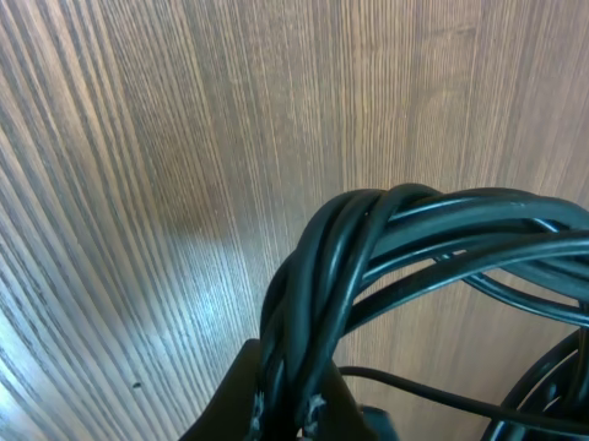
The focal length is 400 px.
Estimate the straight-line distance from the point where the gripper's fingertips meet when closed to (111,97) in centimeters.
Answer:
15.5

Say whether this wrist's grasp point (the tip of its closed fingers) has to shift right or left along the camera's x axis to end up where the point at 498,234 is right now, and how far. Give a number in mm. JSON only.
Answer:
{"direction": "right", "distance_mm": 44}

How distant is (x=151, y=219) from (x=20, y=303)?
85 millimetres

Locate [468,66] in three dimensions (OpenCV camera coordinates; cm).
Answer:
(11.9, -10.5, 27.4)

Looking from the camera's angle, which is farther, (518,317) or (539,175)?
(518,317)

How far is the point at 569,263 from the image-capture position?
0.087 metres

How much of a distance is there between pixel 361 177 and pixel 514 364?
1.587 ft

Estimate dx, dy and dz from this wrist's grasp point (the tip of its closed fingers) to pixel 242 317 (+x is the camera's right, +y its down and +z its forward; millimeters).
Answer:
(-36, 39, 201)

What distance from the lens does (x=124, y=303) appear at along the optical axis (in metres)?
0.246

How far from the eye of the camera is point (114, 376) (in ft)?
0.890

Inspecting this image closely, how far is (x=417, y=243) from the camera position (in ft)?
0.250

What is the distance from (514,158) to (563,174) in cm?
8.8

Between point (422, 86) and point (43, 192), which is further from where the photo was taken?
point (422, 86)

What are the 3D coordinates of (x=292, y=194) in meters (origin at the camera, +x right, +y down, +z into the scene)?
(-0.001, -0.017, 0.262)

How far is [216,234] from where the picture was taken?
251 millimetres

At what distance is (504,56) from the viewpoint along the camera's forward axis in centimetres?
28.4

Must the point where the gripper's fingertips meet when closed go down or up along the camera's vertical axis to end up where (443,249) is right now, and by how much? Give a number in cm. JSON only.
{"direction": "up", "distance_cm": 2.8}

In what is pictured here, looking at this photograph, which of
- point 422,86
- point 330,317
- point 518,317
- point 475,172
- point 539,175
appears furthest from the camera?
point 518,317

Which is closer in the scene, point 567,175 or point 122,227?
point 122,227

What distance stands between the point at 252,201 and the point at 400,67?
0.412 feet

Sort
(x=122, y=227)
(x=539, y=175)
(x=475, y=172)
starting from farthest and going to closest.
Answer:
1. (x=539, y=175)
2. (x=475, y=172)
3. (x=122, y=227)

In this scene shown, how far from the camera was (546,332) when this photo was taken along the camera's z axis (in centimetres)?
58.3

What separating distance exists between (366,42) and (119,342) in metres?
0.244

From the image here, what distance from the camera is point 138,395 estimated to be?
290 millimetres

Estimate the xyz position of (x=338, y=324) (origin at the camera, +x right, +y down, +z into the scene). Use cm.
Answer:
(0.7, 1.7, 6.7)

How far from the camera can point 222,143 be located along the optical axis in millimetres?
223

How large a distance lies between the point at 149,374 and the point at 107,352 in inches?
1.58
